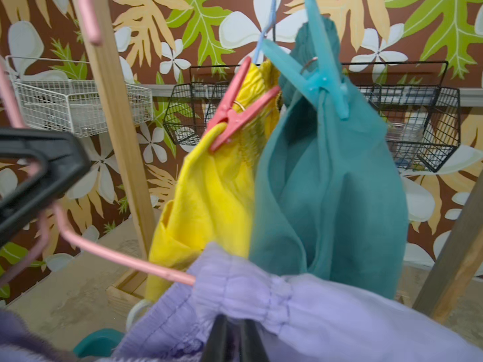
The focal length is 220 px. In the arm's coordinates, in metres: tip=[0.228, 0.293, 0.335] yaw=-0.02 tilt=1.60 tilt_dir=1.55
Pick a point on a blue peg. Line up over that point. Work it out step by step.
Blue peg: at (327, 66)
Spot straight below the gripper: (233, 327)
Error right in the picture: about 0.047 m
Error up in the picture: about 0.058 m
Picture right, in the arm's axes = (cos(yaw), sin(yaw)) = (cos(-0.02), sin(-0.02)) = (1.000, -0.020)
Picture up, in the arm's axes = (-sin(yaw), cos(yaw)) = (0.020, 1.000)
Move = error right * picture right + error up * picture up = 0.047 * (1.000, -0.020) + 0.058 * (0.020, 1.000) = (0.048, 0.057) m
New position = tip + move = (0.228, 0.293) + (0.048, 0.057) = (0.276, 0.350) m
Length of the move = sqrt(0.048^2 + 0.057^2) = 0.075 m
Lined up to begin with (within 0.02 m)? 0.075 >= 0.02, so no
